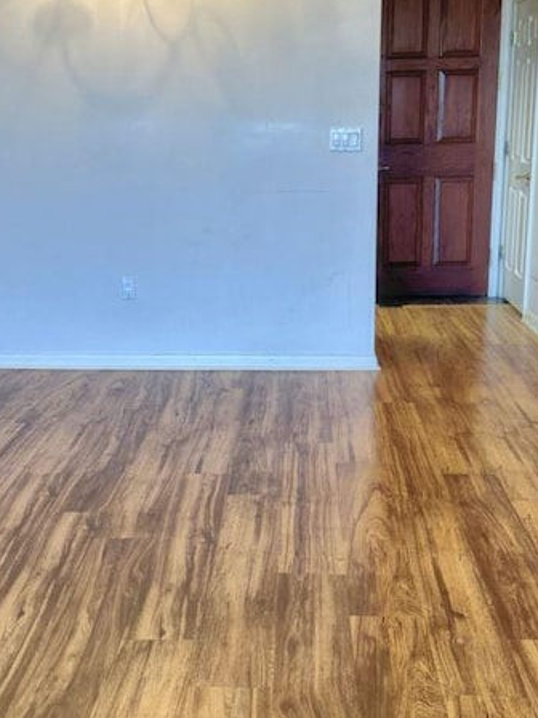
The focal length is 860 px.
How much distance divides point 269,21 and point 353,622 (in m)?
3.09

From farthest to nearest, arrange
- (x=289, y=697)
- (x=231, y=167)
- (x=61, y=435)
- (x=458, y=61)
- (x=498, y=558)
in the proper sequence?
(x=458, y=61), (x=231, y=167), (x=61, y=435), (x=498, y=558), (x=289, y=697)

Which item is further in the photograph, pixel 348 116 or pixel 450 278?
pixel 450 278

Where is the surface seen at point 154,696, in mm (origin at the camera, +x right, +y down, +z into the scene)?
(-270, 794, 2038)

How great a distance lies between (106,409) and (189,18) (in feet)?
6.54

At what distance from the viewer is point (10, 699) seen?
6.65 ft

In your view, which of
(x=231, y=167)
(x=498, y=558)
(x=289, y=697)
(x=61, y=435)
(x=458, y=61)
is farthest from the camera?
(x=458, y=61)

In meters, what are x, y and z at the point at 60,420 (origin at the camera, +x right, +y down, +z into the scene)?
(-0.95, 0.28, 3.91)

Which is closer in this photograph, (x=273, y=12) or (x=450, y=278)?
(x=273, y=12)

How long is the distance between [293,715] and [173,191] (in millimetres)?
3090

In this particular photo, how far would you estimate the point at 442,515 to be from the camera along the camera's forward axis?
2.95 meters

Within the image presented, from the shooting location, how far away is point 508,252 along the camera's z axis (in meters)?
6.21

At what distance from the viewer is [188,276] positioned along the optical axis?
4.59 metres

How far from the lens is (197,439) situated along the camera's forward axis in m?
3.68

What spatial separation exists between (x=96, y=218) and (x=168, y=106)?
70 cm

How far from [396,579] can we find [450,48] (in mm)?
4672

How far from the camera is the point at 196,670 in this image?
2132mm

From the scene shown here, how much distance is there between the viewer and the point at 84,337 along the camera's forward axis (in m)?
4.71

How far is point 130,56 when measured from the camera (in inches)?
170

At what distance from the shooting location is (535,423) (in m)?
3.83

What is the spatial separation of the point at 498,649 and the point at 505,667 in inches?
2.9

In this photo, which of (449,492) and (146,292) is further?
(146,292)

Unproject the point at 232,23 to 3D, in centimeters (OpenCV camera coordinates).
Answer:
(-18, -169, 426)
